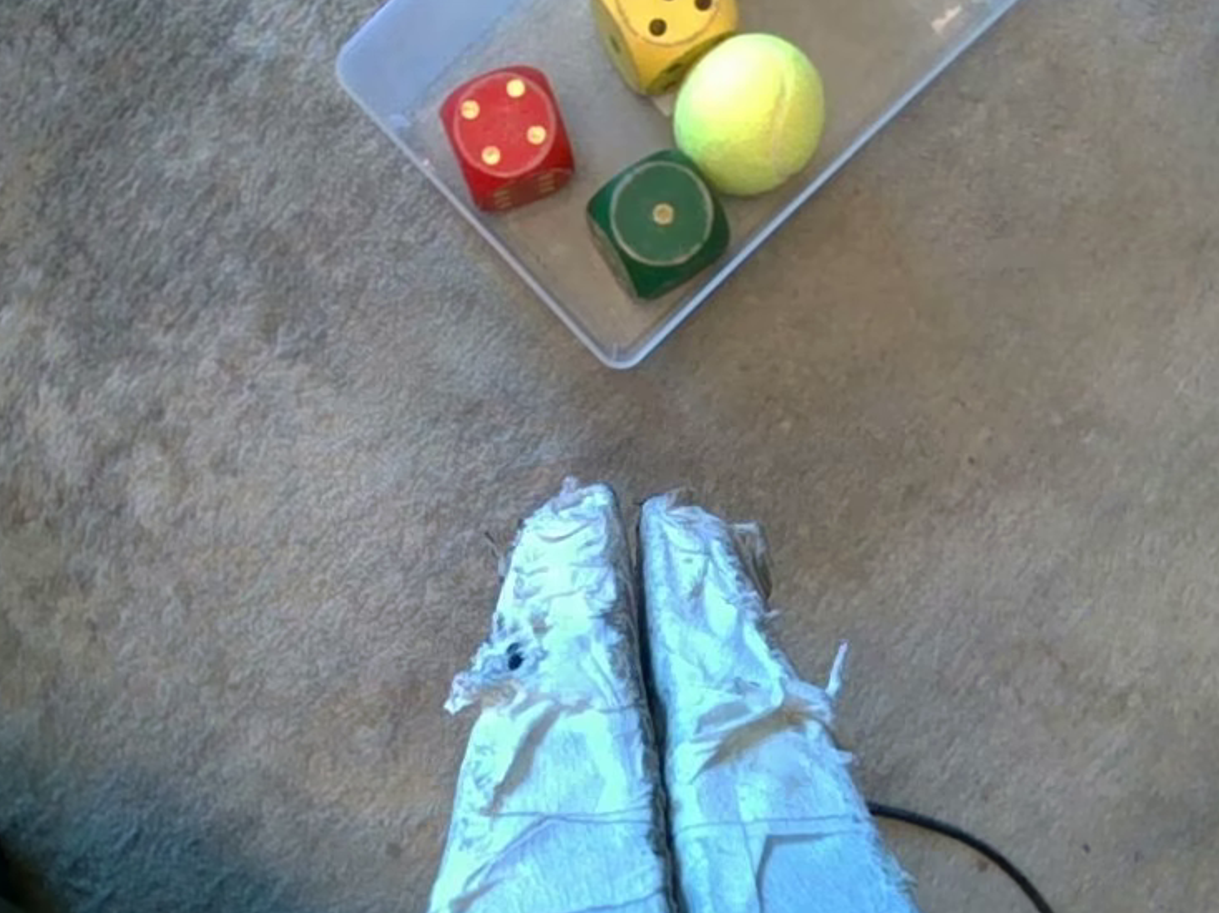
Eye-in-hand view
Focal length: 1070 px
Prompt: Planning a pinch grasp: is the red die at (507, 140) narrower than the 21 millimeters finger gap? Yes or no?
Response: no

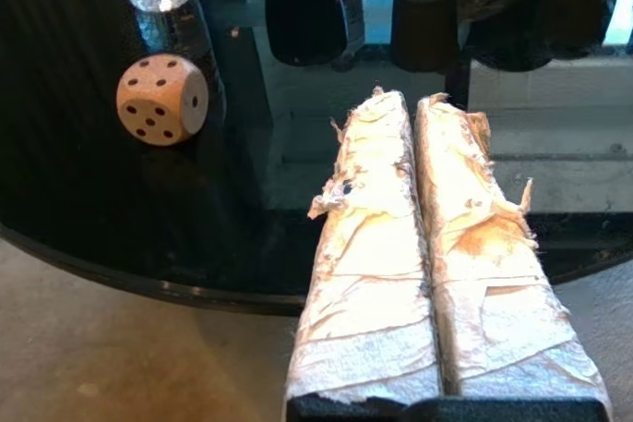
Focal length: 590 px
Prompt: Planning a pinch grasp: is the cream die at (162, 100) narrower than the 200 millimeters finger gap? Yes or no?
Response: yes

